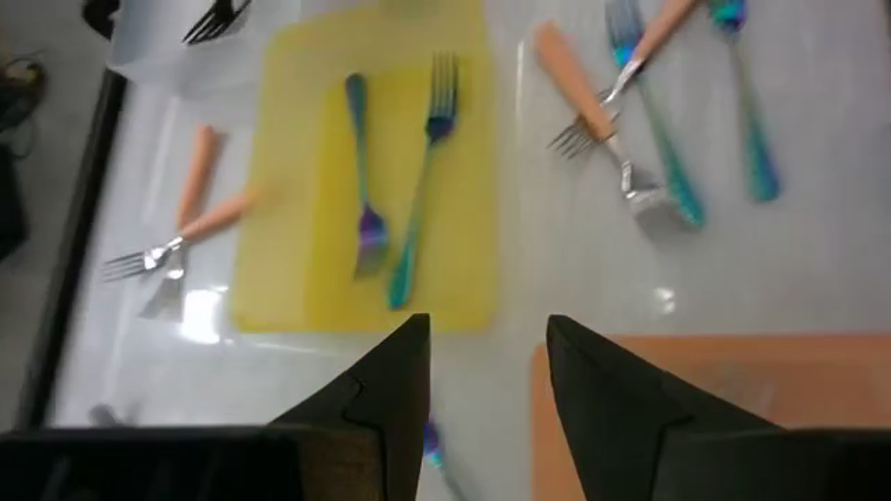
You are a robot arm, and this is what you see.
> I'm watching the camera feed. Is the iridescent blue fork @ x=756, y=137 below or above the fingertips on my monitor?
Above.
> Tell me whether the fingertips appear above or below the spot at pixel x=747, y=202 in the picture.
Below.
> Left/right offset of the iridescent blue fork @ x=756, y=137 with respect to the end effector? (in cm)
Right 18.5 cm.
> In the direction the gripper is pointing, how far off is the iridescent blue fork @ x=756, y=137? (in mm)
198 mm.
